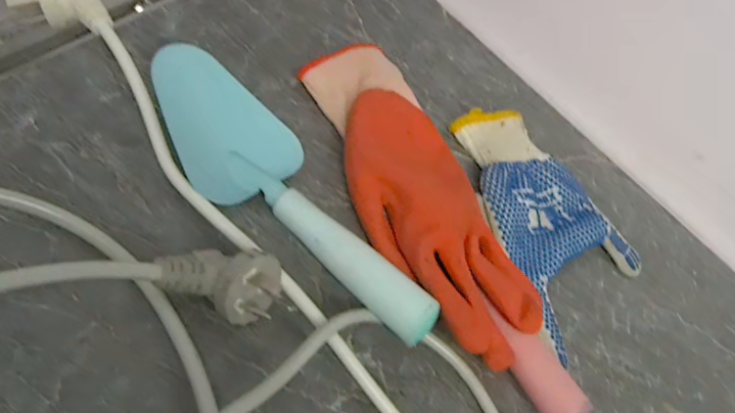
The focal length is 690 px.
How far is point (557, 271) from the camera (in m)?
0.466
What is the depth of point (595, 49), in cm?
60.1
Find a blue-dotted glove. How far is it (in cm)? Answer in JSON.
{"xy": [548, 221], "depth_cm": 48.9}
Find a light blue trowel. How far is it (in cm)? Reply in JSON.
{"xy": [241, 152], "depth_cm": 37.6}
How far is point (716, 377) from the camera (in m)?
0.519
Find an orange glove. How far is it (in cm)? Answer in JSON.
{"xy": [418, 209], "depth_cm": 39.3}
